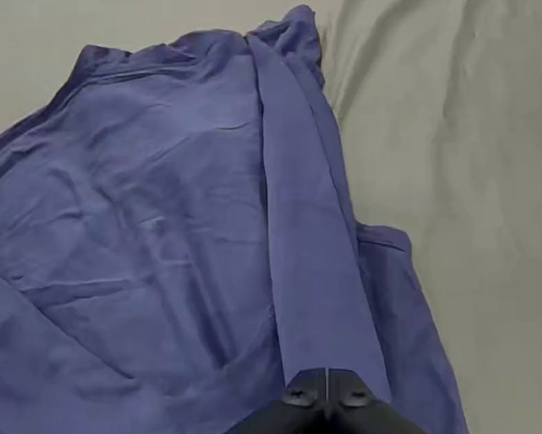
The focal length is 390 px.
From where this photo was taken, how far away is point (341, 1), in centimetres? 41.7 cm.
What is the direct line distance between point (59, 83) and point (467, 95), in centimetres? 45.5 cm.
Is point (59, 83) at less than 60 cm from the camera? Yes.
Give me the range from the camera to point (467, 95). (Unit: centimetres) 29.0 cm.
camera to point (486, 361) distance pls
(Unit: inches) 6.9 in.
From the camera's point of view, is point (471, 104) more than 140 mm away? Yes.
